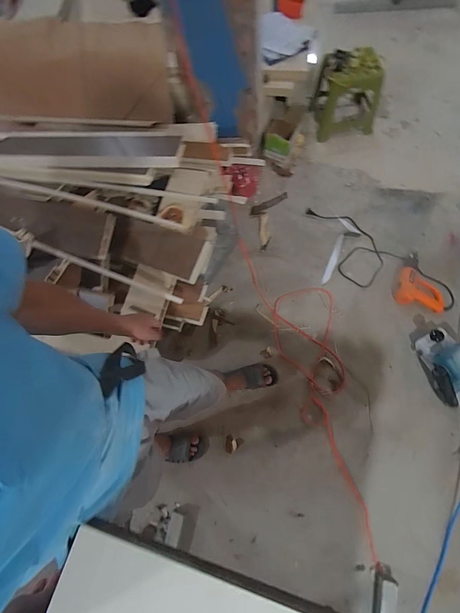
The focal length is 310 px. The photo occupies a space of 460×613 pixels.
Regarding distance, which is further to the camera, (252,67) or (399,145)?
(399,145)

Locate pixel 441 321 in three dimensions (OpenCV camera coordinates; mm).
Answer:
(945, 65, 1355)

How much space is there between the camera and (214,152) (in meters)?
1.261

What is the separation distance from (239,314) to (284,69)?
1252 mm

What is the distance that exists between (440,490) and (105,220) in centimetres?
156.8

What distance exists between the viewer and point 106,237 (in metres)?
1.095

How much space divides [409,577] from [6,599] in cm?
127.3

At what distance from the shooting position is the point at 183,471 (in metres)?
1.279

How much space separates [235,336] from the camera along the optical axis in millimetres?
1448

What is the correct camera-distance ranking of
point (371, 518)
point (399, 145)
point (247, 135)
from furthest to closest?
point (399, 145), point (247, 135), point (371, 518)

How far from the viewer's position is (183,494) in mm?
1260

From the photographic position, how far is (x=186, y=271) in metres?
1.010

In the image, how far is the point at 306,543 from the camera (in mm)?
1147

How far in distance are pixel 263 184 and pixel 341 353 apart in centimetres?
97.8

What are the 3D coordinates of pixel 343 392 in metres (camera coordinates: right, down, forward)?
(0.487, 0.371, 1.324)

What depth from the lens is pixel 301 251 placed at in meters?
1.571

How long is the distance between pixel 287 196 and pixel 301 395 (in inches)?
41.48

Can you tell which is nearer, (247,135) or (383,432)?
(383,432)

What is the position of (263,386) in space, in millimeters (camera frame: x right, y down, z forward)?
(141, 330, 1278)

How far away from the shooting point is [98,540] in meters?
0.458

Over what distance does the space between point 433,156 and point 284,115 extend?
3.111 feet

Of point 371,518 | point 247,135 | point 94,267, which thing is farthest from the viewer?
point 247,135
